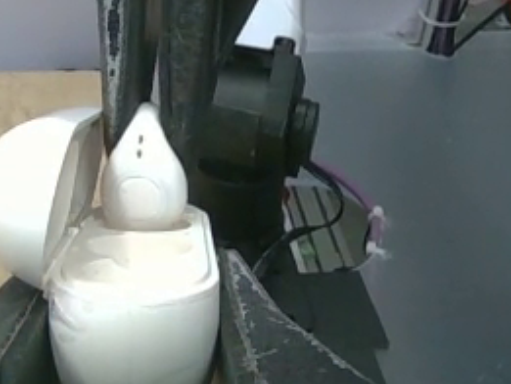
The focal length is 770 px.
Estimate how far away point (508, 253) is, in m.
0.534
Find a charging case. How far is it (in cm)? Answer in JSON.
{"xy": [136, 294], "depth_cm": 10.1}
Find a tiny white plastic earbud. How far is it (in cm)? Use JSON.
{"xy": [143, 177], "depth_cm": 13.5}
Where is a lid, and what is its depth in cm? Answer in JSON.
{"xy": [36, 183], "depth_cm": 10.6}
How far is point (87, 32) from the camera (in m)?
0.756
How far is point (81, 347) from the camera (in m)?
0.101
